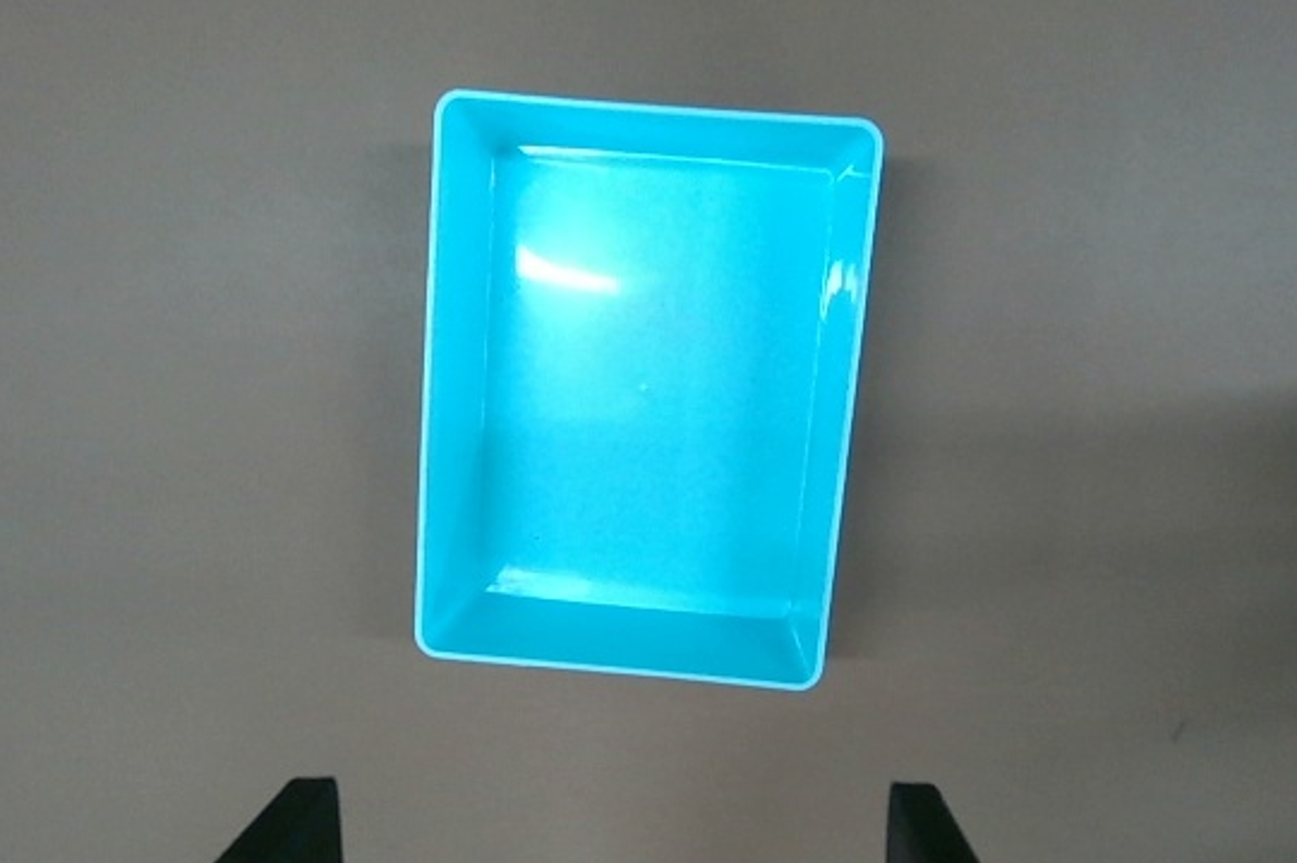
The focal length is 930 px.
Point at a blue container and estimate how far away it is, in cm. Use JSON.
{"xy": [650, 269], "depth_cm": 60.7}
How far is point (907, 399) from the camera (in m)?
0.616
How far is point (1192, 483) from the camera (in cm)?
61.9
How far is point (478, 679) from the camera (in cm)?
65.8
